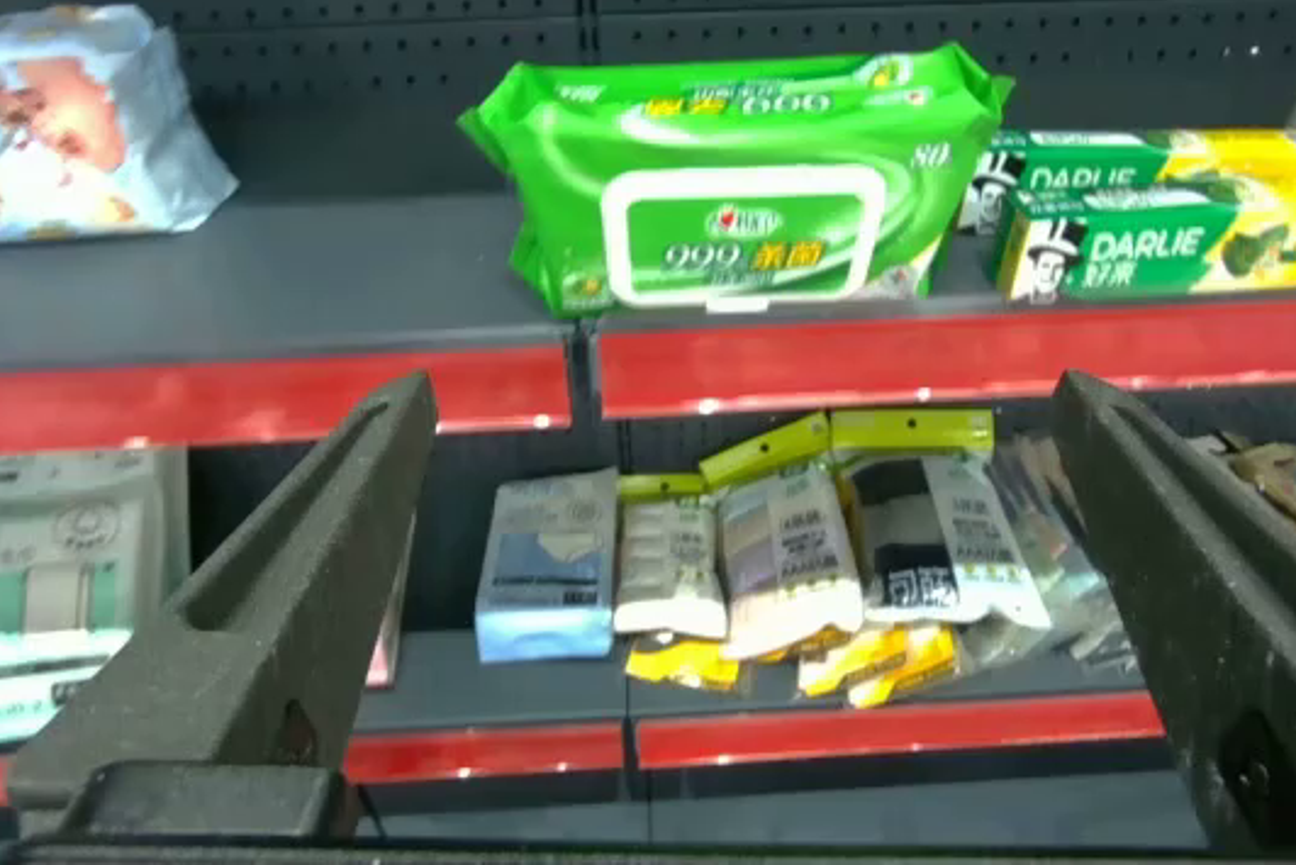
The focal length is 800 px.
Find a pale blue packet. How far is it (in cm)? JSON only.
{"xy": [54, 144], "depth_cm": 43.8}
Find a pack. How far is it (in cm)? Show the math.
Pixel: (741, 183)
Edge pixels: (520, 191), (970, 171)
Size in pixels = √((970 − 520)² + (191 − 171)²) = 450 px
Actual size ≈ 18.4 cm
Distance from the camera = focal length × actual size ÷ size in pixels = 800 × 18.4 ÷ 450 = 32.7 cm
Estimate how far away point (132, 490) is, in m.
0.750
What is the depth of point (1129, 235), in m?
0.364
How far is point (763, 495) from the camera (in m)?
0.767
